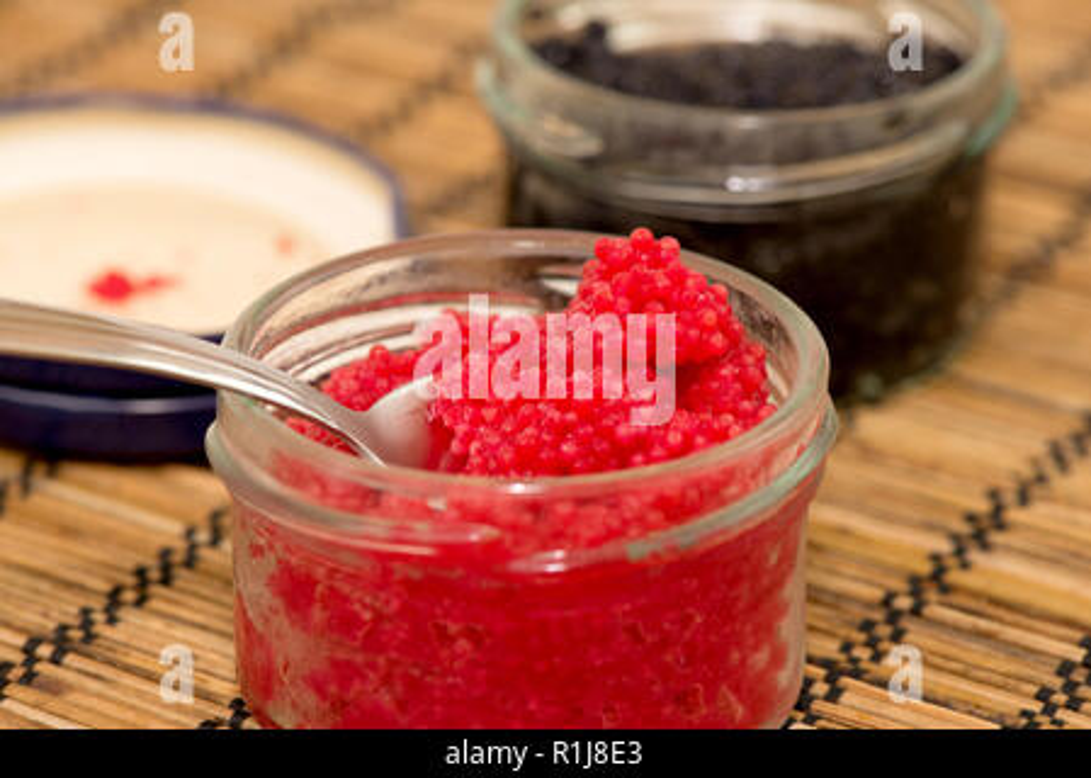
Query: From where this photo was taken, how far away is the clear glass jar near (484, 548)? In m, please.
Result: 0.293 meters
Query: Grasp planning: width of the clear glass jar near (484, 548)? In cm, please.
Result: 6.3 centimeters
